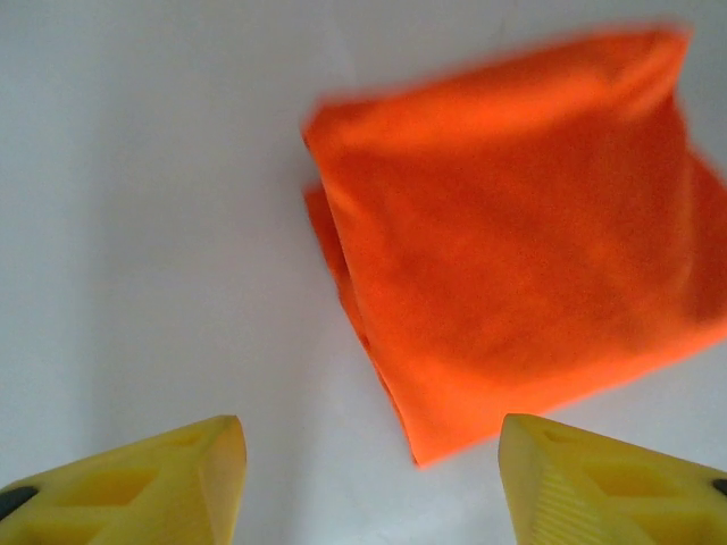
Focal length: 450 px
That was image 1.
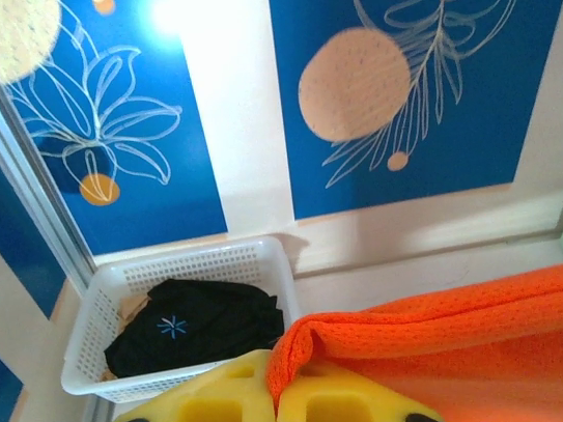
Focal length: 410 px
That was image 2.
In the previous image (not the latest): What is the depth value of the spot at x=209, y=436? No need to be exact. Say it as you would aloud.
three inches
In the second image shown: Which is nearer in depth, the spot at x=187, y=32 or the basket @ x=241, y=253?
the spot at x=187, y=32
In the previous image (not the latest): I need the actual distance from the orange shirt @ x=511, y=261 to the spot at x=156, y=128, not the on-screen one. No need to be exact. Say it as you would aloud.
nine inches
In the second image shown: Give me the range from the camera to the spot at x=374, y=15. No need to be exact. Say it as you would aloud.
twenty-two inches
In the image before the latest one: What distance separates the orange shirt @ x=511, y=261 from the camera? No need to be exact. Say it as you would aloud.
nine inches
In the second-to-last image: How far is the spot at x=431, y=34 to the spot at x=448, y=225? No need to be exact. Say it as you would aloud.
six inches
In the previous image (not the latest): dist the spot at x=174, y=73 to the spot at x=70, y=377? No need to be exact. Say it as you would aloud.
eight inches
